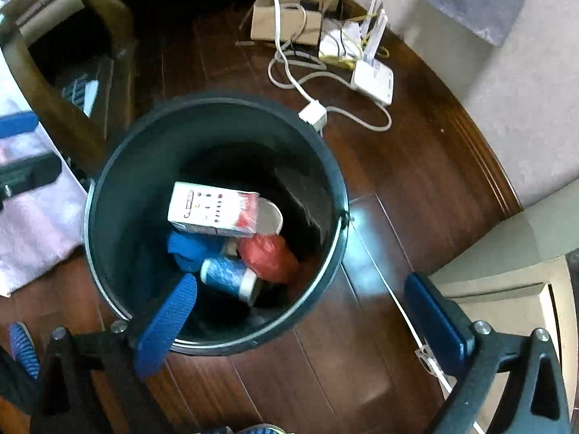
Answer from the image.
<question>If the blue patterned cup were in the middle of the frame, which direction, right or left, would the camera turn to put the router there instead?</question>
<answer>right</answer>
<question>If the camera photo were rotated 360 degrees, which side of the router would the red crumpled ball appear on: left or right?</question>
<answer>left</answer>
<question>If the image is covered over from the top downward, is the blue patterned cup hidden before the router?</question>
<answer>no</answer>
